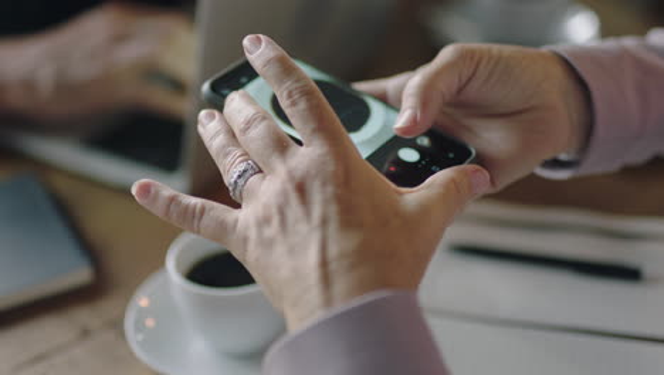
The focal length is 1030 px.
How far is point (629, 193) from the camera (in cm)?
73.7
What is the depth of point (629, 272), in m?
0.644
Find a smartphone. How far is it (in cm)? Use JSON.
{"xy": [356, 122], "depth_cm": 60.4}
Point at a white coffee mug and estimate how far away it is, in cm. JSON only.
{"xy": [220, 304], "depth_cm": 54.8}
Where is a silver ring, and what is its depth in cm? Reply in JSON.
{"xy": [241, 178], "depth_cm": 51.8}
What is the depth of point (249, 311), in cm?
55.7
